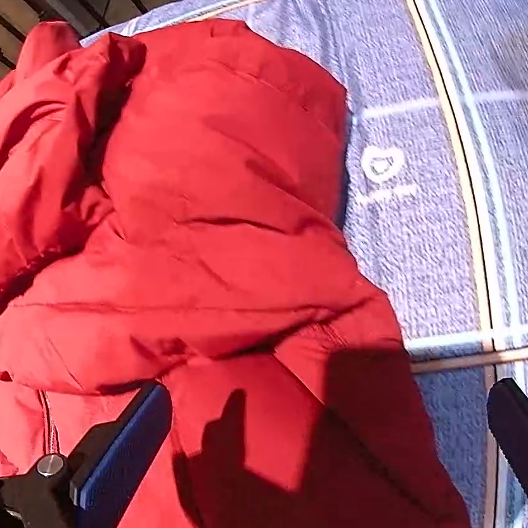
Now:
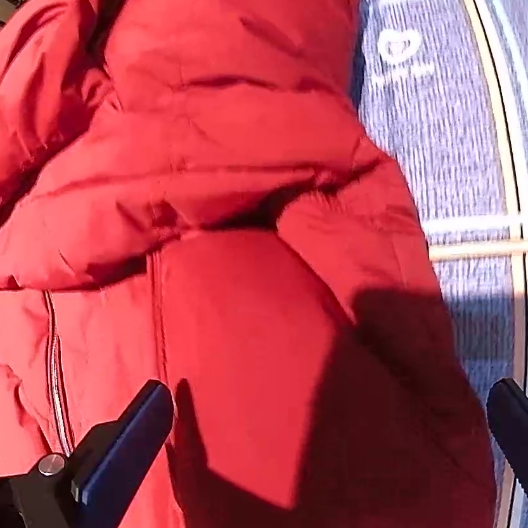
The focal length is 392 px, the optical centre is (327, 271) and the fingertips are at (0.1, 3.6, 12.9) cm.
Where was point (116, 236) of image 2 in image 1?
[127, 364]
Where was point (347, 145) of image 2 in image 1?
[343, 286]
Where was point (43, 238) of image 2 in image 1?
[44, 348]
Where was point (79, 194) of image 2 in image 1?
[85, 316]
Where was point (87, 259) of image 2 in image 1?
[97, 380]
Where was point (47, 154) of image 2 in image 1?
[43, 261]
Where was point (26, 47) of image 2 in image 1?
[19, 147]
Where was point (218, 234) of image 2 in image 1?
[224, 362]
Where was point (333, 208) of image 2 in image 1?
[329, 338]
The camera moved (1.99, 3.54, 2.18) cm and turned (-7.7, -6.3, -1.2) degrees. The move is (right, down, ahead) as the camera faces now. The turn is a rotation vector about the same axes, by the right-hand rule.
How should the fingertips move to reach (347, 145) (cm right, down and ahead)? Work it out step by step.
In image 1: (343, 286)
Lens distortion: small
Corrected for the turn = (343, 286) rotated by (7.7, 6.3, 1.2) degrees = (387, 234)
Parallax in y = 234 − 145 = 89 px
Pixels from centre = 234 − 271 = -37 px
Depth = (focal length × move down − pixels from centre × move ahead) / parallax = (392 × 3.54 − (-37) × 2.18) / 89 = (1387.68 − (-80.66)) / 89 = 1468.34 / 89 = 16.5 cm
Right of the camera ≈ 0.9 cm
Down from the camera ≈ -5.5 cm
From the fingertips = (right, down, depth) − fingertips = (0.9, -5.5, 16.5) − (0.1, 3.6, 12.9) = (0.8, -9.1, 3.6) cm
Would the fingertips close on that exact spot? no
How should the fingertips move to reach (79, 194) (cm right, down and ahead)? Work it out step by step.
In image 1: (85, 316)
Lens distortion: too large to triangulate
Depth by eye ≈ 16.6 cm
Right of the camera ≈ -12.5 cm
Down from the camera ≈ -3.9 cm
From the fingertips = (right, down, depth) − fingertips = (-12.5, -3.9, 16.6) − (0.1, 3.6, 12.9) = (-12.6, -7.5, 3.7) cm
Would the fingertips close on that exact spot? no
